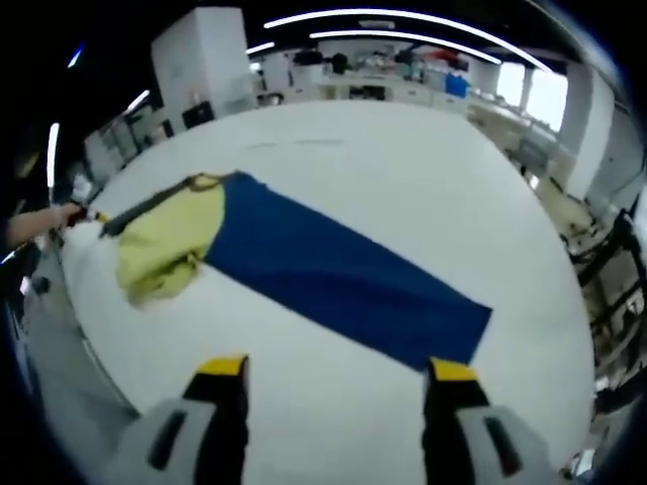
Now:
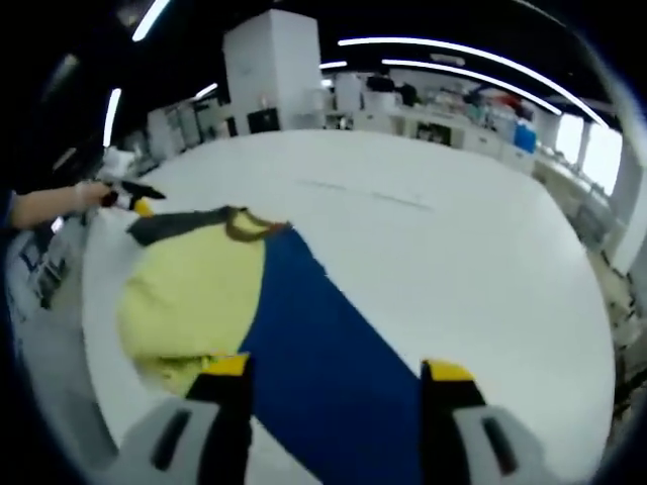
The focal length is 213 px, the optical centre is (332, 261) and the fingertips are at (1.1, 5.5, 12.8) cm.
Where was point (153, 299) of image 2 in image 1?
[143, 242]
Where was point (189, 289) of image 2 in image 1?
[170, 229]
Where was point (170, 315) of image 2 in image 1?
[158, 245]
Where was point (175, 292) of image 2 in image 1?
[158, 232]
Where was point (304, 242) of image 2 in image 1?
[255, 179]
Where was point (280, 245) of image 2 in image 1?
[235, 183]
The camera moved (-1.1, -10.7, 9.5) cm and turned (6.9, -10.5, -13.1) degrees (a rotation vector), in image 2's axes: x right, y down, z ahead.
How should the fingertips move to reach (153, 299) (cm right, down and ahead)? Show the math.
Same point in image 1: (143, 242)
Lens distortion: too large to triangulate
Depth by eye ≈ 19.2 cm
Right of the camera ≈ -22.5 cm
Down from the camera ≈ 4.8 cm
From the fingertips = (right, down, depth) - fingertips = (-22.5, 4.8, 19.2) - (1.1, 5.5, 12.8) = (-23.6, -0.7, 6.4) cm
Between the fingers? no
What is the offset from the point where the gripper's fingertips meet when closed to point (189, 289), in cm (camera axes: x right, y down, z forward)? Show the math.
Same point in image 1: (170, 229)
Lens distortion: too large to triangulate
Depth by eye ≈ 23.0 cm
Right of the camera ≈ -18.7 cm
Down from the camera ≈ 3.7 cm
From the fingertips = (right, down, depth) - fingertips = (-18.7, 3.7, 23.0) - (1.1, 5.5, 12.8) = (-19.8, -1.8, 10.2) cm
Between the fingers? no
